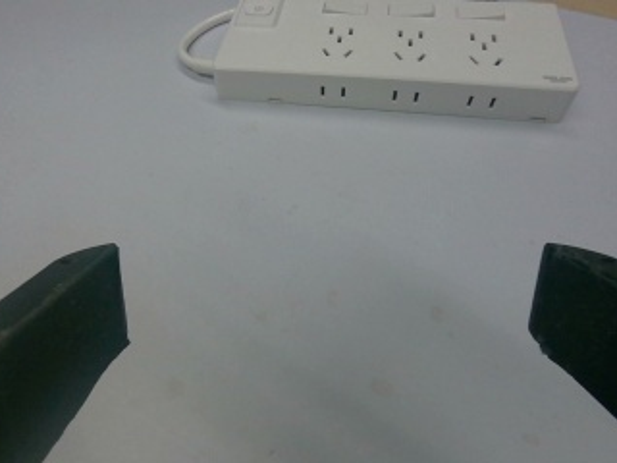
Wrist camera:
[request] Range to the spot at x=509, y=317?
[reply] 0.19 m, roughly.
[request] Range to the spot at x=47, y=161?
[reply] 0.25 m, roughly.
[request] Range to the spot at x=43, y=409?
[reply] 0.06 m, roughly.
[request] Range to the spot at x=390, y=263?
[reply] 0.21 m, roughly.
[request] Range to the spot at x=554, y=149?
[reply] 0.24 m, roughly.
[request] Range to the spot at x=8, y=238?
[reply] 0.22 m, roughly.
